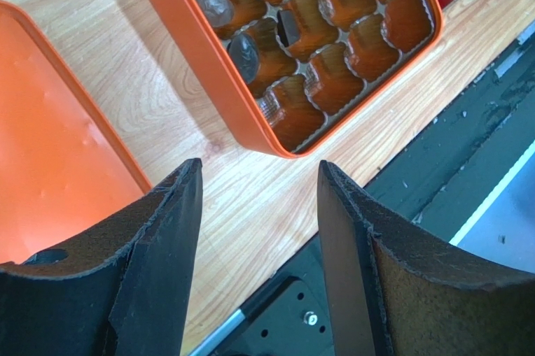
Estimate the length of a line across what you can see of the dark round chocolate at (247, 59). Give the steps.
Real size: about 3.1 cm
Edges: (236, 36), (256, 76)
Size in pixels = sqrt((256 - 236)^2 + (76 - 36)^2) = 45 px
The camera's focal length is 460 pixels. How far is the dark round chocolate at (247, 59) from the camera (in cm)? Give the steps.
Distance = focal length * real size / size in pixels = 460 * 3.1 / 45 = 31.7 cm
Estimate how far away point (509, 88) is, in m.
0.502
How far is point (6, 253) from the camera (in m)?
0.267
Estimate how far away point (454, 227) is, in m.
0.463
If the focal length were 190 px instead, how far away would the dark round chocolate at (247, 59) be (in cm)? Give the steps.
Distance = focal length * real size / size in pixels = 190 * 3.1 / 45 = 13.1 cm
